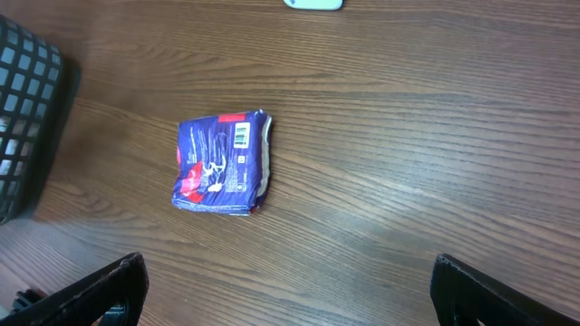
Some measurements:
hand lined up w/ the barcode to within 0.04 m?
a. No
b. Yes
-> a. No
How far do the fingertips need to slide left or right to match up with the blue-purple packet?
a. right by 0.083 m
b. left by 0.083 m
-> b. left by 0.083 m
